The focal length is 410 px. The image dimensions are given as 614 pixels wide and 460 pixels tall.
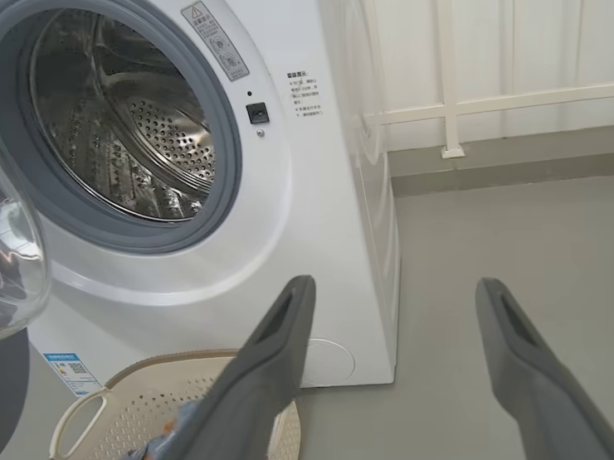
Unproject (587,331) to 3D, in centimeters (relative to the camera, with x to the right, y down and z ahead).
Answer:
(46.2, 17.1, 61.3)

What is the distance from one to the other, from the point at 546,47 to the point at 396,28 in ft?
1.38

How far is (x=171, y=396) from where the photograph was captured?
0.67 metres

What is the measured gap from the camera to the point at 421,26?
3.487 ft

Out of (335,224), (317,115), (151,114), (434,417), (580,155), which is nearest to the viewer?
(317,115)

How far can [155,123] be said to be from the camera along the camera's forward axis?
0.78 meters

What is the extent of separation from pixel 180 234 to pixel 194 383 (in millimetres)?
234

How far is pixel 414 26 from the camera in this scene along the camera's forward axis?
3.502 feet

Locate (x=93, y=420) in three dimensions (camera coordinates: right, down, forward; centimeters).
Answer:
(-28.0, 25.3, 59.8)

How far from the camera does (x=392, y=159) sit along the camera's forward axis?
1.22 meters

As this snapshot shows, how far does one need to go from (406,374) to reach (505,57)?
0.92 meters

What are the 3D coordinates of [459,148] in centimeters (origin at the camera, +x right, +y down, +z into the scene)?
(44.1, -23.7, 114.1)

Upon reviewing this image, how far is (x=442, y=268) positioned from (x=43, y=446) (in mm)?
779

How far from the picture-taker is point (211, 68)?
44.9 cm

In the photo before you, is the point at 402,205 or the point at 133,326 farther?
the point at 402,205

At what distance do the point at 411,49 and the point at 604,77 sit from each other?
21.86 inches

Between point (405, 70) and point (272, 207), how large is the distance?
0.81 meters

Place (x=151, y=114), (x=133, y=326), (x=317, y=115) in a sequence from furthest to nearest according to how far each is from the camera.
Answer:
(x=151, y=114) → (x=133, y=326) → (x=317, y=115)

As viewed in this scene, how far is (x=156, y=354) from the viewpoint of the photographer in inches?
26.87

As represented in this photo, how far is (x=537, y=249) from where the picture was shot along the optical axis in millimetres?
829

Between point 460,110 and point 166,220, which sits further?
point 460,110

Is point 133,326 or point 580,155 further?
point 580,155

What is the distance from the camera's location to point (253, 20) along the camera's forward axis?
1.302 feet
